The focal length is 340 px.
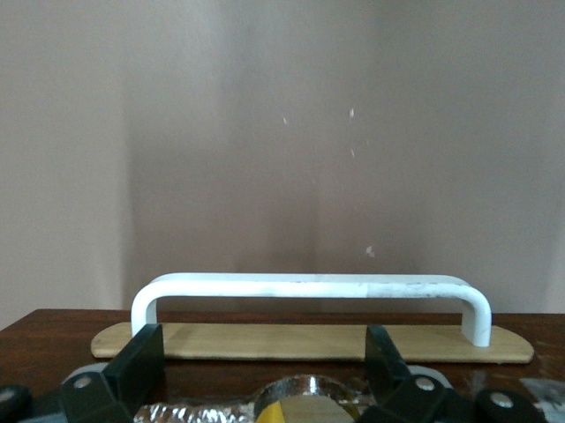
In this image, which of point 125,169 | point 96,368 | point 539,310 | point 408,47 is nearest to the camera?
point 96,368

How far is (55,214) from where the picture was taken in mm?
308

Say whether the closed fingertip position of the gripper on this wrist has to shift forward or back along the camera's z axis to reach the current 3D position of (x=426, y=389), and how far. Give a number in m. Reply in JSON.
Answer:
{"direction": "back", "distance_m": 0.062}

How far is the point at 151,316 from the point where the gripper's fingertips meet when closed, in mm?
62

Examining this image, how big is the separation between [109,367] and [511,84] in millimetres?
333

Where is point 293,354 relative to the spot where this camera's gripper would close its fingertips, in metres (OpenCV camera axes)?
(0.014, 0.008, 0.007)

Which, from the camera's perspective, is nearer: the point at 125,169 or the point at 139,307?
the point at 139,307

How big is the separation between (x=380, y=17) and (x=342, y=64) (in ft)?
0.149

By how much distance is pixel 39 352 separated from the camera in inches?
7.26

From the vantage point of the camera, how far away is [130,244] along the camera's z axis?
31.3 cm

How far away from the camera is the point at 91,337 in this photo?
0.648 ft

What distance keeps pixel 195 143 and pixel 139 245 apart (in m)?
0.108

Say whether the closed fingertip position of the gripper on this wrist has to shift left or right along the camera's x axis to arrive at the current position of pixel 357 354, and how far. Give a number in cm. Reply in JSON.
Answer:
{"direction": "right", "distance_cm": 4.6}

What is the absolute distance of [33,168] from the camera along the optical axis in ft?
0.980

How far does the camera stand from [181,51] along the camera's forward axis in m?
0.275

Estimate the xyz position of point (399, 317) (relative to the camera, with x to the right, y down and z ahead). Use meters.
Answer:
(0.073, 0.065, 0.217)

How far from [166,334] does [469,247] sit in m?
0.265

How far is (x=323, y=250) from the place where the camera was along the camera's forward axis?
1.022 ft

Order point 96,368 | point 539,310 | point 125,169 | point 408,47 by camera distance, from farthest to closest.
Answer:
point 539,310 → point 125,169 → point 408,47 → point 96,368

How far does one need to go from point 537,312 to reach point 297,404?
0.984 ft

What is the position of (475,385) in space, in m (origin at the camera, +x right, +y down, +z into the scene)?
(0.089, 0.080, 0.158)

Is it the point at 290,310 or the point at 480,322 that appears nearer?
the point at 480,322

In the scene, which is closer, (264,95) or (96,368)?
(96,368)

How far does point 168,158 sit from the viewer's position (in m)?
0.295

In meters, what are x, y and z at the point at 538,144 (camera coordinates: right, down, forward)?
(0.215, -0.060, 0.287)

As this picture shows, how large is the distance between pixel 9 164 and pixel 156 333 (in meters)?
0.261

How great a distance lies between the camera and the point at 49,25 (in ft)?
0.893
